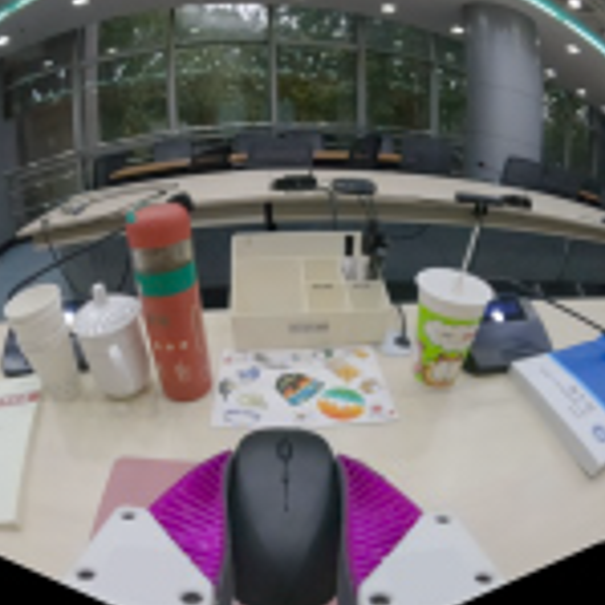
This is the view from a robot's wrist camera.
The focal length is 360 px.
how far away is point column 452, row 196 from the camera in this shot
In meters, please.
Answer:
1.567 m or so.
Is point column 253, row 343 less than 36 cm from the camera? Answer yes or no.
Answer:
No.
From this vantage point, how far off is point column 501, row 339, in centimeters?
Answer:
Estimated at 46.0 cm.
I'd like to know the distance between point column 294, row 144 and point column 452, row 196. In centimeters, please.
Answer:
I'd say 121.5 cm.
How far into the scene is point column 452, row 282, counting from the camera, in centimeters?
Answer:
38.2 cm, roughly.
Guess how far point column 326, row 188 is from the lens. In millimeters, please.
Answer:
The depth is 1509 mm.
